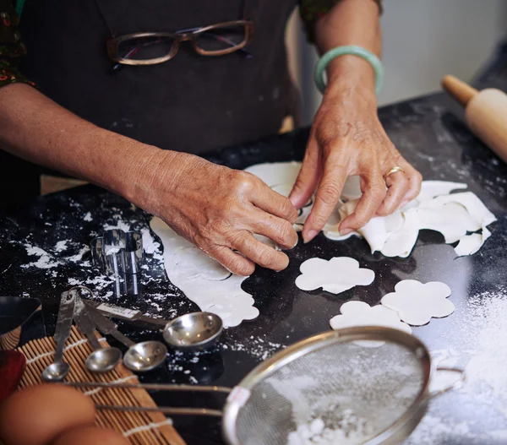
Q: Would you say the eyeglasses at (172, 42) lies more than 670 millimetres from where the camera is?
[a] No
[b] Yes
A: [b]
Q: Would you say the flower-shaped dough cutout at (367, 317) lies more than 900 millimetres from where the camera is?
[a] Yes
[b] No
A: [b]
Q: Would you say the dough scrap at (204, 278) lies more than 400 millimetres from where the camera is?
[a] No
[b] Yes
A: [b]
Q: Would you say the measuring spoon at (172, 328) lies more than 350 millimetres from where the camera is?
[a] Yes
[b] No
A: [a]
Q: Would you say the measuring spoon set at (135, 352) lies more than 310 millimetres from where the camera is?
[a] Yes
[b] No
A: [a]
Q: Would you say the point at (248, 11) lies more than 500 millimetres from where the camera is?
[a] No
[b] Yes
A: [b]
